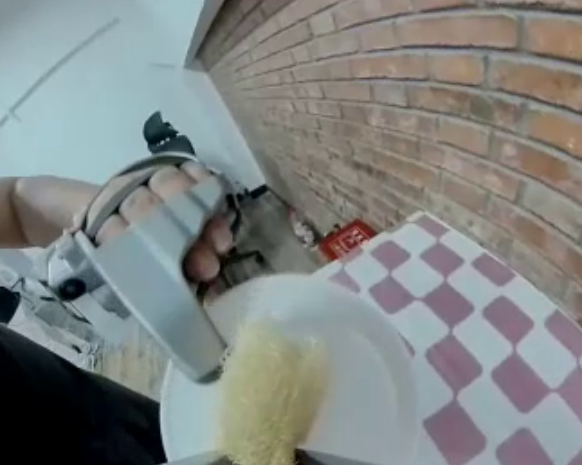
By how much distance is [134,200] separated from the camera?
139mm

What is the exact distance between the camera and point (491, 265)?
1.569ft

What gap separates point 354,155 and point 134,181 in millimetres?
835

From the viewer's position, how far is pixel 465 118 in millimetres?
435

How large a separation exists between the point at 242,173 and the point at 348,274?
2511mm

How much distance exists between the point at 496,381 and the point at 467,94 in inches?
17.34

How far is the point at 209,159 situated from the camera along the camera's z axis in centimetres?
274.9

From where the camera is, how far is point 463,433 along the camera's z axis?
27.7 cm

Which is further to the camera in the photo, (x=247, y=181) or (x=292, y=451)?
(x=247, y=181)

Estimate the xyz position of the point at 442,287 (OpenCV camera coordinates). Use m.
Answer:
(0.290, 0.091, 0.485)

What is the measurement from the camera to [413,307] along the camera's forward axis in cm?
47.4

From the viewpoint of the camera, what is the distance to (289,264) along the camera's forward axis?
1949 millimetres

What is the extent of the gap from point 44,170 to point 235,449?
10.457 feet

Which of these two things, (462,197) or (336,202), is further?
(336,202)

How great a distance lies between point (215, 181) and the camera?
14.4cm

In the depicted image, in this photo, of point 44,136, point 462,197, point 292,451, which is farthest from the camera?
point 44,136

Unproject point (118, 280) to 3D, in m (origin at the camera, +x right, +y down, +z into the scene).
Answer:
(-0.073, 0.017, 0.101)
